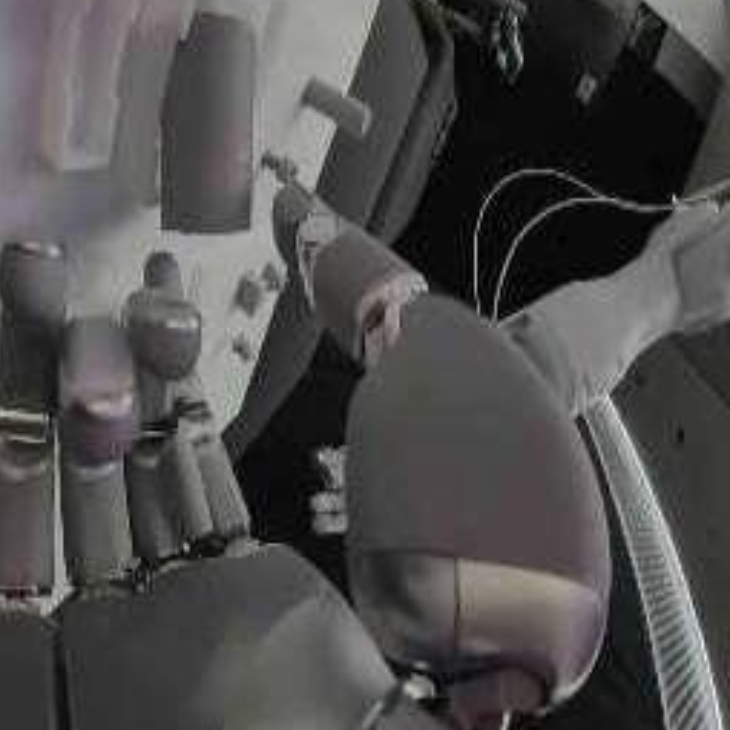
Depth to the surface at (283, 44), please. A rough figure will do. -> about 165 millimeters
Looking at this photo, what's the depth of the surface at (99, 12)? A rough figure will do. -> about 66 millimeters
Can you tell if the surface at (398, 47) is more than 200 millimeters away from the camera? -> yes
If I'm looking through this camera, how far away is the surface at (291, 153)? A rough figure will do. -> about 234 millimeters
Tell me how far it is between the surface at (564, 90) and the surface at (283, 44). A rough figure will do. -> about 1182 millimeters
So how far away from us is the surface at (564, 90) in this picture? A rough figure will do. -> about 1001 millimeters
From this vantage point, how far off is the surface at (561, 79)? A rough figure will do. -> about 981 millimeters
What's the z-distance of the surface at (283, 79) from the camera? A rough figure will do. -> about 179 millimeters
